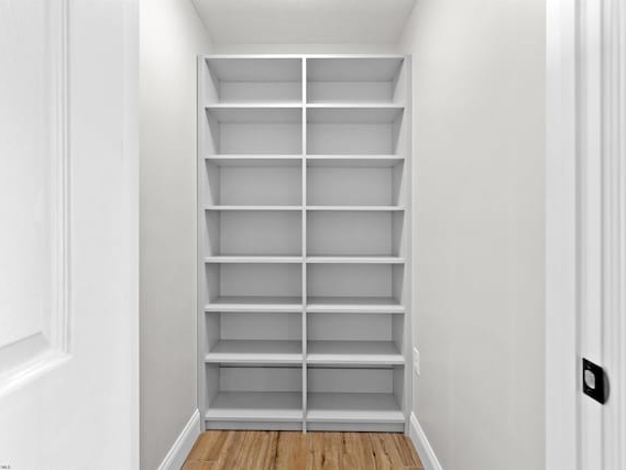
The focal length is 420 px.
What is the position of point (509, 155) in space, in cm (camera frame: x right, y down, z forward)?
(57, -23, 123)

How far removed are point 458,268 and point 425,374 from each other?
747mm

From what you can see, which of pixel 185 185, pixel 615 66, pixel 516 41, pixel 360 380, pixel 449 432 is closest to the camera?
pixel 615 66

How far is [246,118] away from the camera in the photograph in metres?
2.75

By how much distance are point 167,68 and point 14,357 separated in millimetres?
1807

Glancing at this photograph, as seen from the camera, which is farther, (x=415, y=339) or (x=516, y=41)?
(x=415, y=339)

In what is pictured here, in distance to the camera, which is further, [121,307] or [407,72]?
[407,72]

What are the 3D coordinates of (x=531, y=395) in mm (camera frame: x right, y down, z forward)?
(565, 414, 1093)

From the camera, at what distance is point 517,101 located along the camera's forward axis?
46.5 inches

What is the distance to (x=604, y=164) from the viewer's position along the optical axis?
66 cm

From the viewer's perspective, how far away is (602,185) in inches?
26.1

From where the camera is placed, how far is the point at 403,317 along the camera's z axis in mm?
2570

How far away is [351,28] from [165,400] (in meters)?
2.30

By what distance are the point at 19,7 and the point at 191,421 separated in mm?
2267

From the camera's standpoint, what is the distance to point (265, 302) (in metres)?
2.70

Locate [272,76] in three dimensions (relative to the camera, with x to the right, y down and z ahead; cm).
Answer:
(-27, -104, 278)

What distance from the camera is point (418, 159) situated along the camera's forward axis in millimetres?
2314

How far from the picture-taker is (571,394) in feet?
2.43

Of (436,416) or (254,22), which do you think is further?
(254,22)

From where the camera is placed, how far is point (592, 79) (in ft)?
2.25

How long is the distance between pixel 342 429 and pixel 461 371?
1132 mm

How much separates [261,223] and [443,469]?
5.84 ft

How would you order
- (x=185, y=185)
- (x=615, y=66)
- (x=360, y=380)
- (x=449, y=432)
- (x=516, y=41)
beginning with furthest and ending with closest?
(x=360, y=380) > (x=185, y=185) > (x=449, y=432) > (x=516, y=41) > (x=615, y=66)
